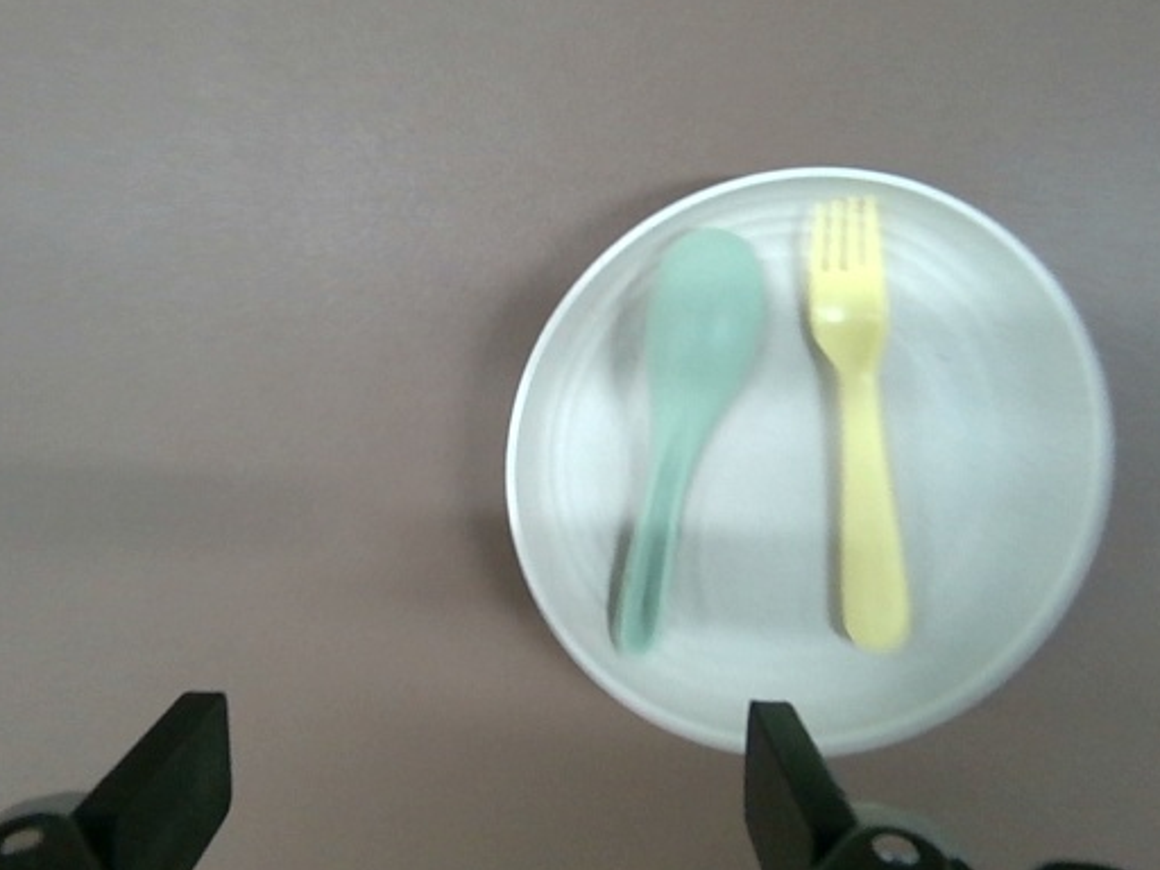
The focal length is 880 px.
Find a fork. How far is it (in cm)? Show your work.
Position in the image: (846, 293)
Opposite edges: (840, 200), (873, 648)
Span in the image = √((873 - 840)² + (648 - 200)²) = 449 px
Real span ≈ 16.2 cm
Depth = focal length × real span / span in the image = 880 × 16.2 / 449 = 31.8 cm
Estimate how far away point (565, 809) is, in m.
0.341
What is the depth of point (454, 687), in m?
0.333
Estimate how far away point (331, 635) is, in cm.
32.9
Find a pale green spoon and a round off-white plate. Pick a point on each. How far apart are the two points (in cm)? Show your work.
Pale green spoon: pixel (705, 306), depth ≈ 28.6 cm
Round off-white plate: pixel (998, 408), depth ≈ 31.2 cm
Difference in the image plane ≈ 11.5 cm
Depth difference = 31.2 - 28.6 = 2.6 cm
Distance = √(difference in the image plane² + depth difference²) = √(11.5² + 2.6²) = 11.8 cm
